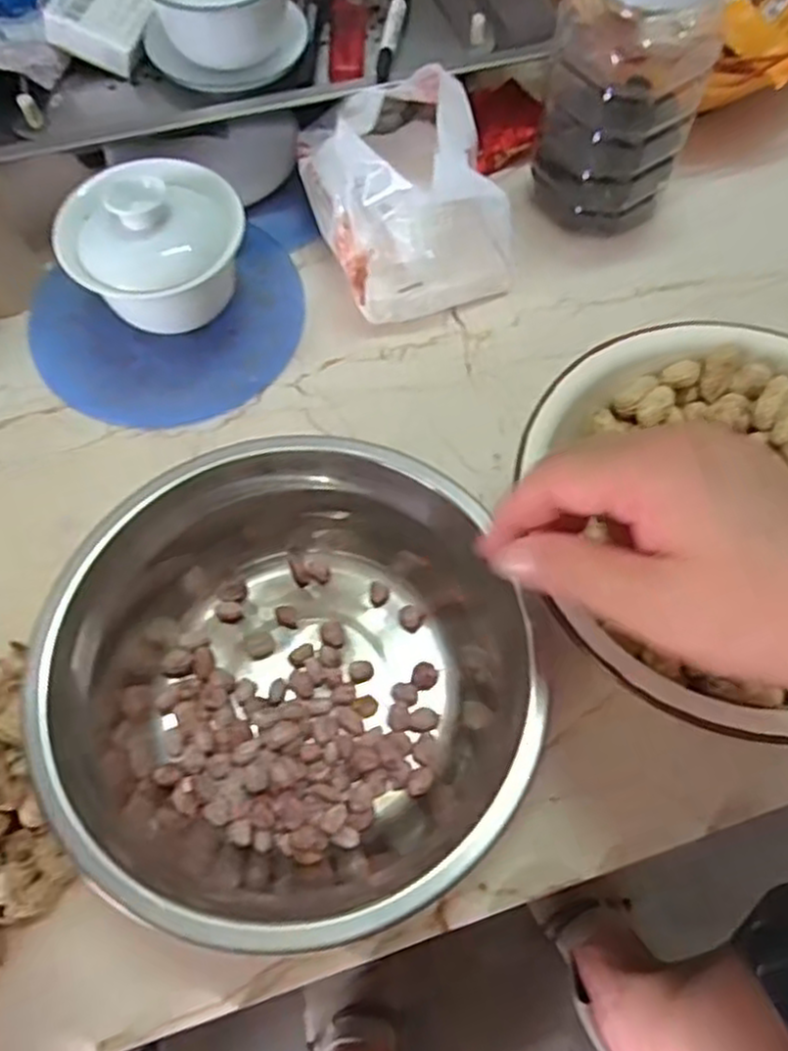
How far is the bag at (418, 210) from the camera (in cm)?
43.0
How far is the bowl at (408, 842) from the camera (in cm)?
32.3
